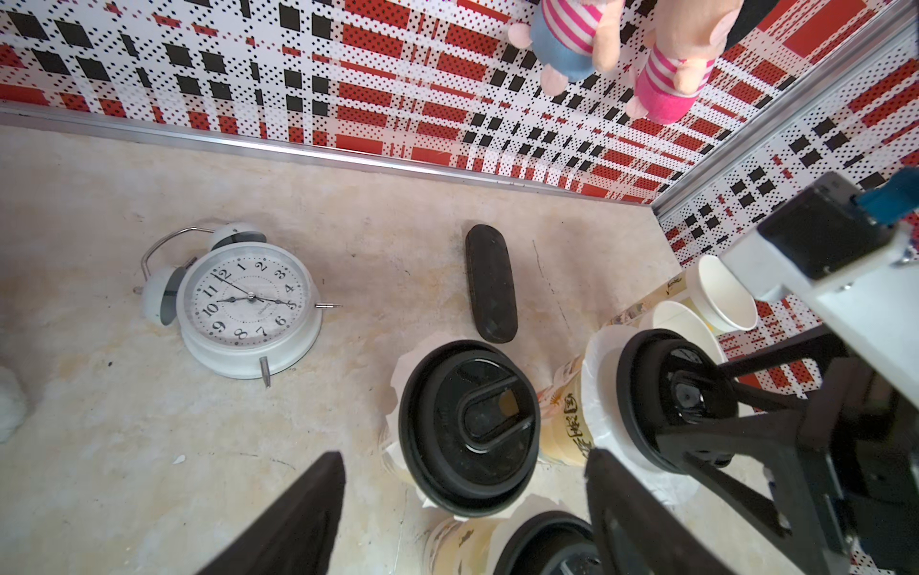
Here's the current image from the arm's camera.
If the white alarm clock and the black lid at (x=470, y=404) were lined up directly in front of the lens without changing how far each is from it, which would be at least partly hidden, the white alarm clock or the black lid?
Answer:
the white alarm clock
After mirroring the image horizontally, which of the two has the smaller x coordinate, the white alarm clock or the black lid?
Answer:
the black lid
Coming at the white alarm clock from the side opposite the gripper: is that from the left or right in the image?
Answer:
left
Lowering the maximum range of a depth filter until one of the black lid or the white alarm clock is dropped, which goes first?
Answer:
the white alarm clock
